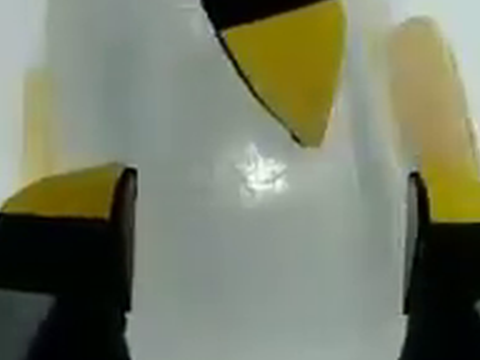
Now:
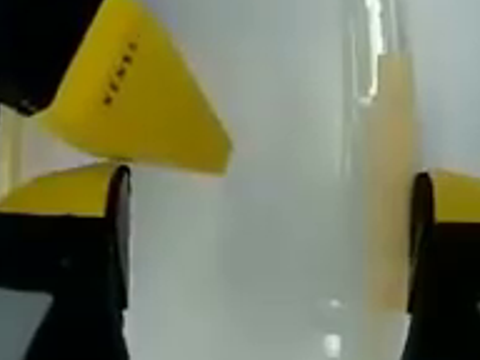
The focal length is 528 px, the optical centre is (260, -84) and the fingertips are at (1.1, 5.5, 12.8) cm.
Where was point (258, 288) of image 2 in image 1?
[245, 308]
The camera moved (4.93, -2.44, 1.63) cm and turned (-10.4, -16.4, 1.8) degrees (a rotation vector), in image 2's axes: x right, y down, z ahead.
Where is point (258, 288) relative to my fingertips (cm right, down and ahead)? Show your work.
Match in image 1: (245, 308)
Lens distortion: large, but it has little effect on this depth
Corrected for the turn = (245, 308) rotated by (10.4, 16.4, -1.8) degrees = (403, 184)
Shift in x = 403 − 258 = 145 px
Pixels from centre = 403 − 260 = 143 px
Depth = (focal length × move right − pixels from centre × move ahead) ÷ shift = (528 × 4.93 − 143 × 1.63) ÷ 145 = (2603.04 − 233.09) ÷ 145 = 2369.95 ÷ 145 = 16.3 cm
Right of the camera ≈ -0.1 cm
Down from the camera ≈ 14.0 cm
From the fingertips = (right, down, depth) − fingertips = (-0.1, 14.0, 16.3) − (1.1, 5.5, 12.8) = (-1.2, 8.5, 3.5) cm
Is that point where the fingertips would close? no
